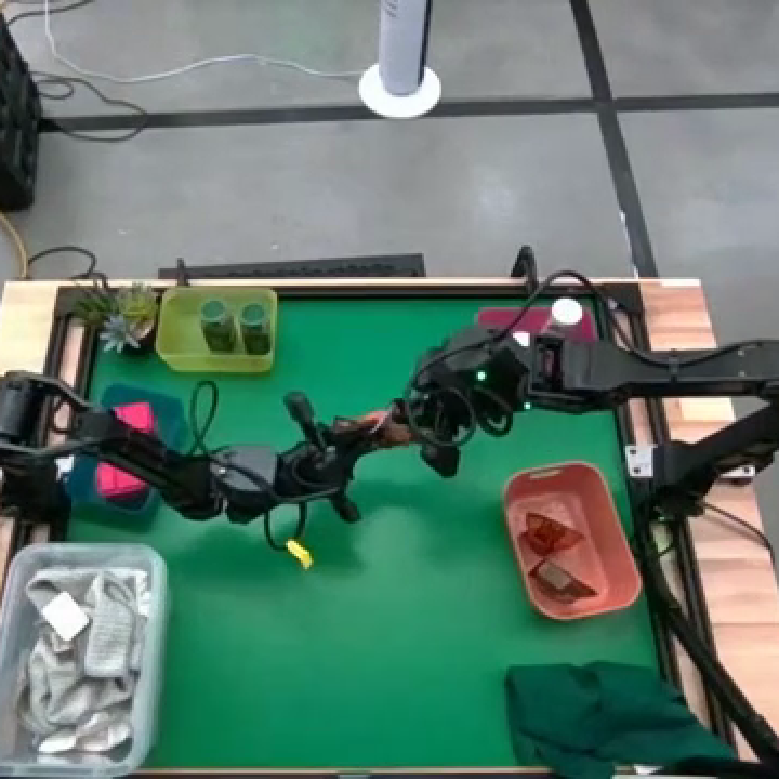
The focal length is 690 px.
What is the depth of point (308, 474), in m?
0.83
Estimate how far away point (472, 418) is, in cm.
82.3
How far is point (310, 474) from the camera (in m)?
0.82
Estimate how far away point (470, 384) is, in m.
0.81
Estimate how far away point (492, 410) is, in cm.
80.0
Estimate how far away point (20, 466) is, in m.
0.80
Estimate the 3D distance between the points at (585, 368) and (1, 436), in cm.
59.7
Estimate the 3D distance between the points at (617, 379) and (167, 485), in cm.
51.3
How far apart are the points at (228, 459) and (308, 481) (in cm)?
10.6
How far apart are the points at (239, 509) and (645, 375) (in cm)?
49.3
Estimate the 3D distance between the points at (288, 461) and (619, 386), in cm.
39.5
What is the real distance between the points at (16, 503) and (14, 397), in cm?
27.3
